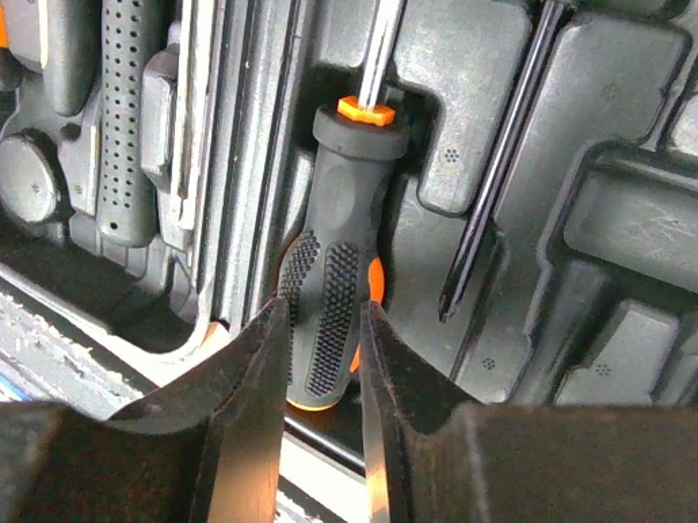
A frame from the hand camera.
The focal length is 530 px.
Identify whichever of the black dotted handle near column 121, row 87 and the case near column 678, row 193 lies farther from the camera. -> The black dotted handle
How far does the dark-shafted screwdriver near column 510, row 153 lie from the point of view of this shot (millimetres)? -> Around 120 millimetres
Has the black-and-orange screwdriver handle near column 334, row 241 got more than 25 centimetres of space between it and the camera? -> No
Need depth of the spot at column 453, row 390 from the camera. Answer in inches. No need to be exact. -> Around 3 inches
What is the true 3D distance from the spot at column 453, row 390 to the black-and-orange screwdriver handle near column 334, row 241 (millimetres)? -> Around 63 millimetres
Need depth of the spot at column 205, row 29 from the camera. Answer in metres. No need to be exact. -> Around 0.14 metres
